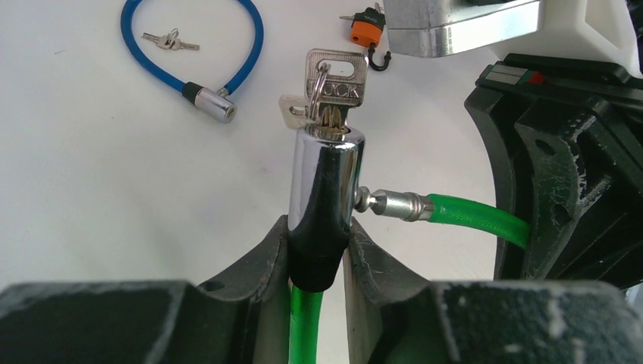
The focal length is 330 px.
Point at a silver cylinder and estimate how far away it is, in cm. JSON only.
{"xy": [213, 104], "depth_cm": 35.6}
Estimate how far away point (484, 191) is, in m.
0.400
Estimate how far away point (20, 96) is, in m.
0.339
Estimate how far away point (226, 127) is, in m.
0.371
